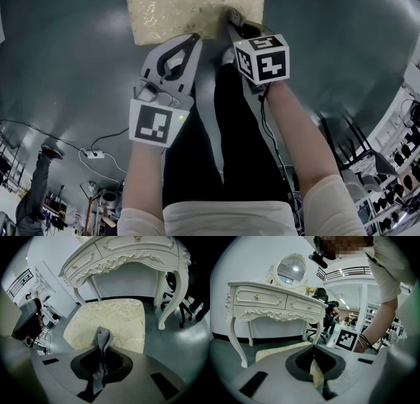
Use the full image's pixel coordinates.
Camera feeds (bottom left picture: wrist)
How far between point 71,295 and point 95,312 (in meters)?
1.586

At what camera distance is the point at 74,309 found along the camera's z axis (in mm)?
1429

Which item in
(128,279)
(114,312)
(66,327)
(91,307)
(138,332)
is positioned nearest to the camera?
(138,332)

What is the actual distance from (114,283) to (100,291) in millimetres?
292

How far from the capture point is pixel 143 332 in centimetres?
10.0

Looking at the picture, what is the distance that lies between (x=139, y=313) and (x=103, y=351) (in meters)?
0.136

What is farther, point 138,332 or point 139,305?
point 139,305

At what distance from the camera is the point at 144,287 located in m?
0.478

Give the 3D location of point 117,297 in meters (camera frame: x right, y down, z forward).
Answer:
(0.235, -0.406, 0.788)

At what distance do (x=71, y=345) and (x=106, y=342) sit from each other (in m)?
0.149

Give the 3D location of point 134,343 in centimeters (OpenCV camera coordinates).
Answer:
(6.9, 5.0, 9.5)

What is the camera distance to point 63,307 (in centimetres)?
119.6

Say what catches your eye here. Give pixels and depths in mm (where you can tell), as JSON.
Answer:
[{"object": "grey cloth", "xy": [102, 337], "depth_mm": 100}, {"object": "white dressing table", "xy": [138, 249]}]

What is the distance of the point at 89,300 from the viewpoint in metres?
1.143

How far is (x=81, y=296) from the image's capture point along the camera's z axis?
1.133 m

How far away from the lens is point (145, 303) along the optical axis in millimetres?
609

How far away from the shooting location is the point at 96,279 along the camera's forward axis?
2.128 ft

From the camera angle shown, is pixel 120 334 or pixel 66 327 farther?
pixel 66 327
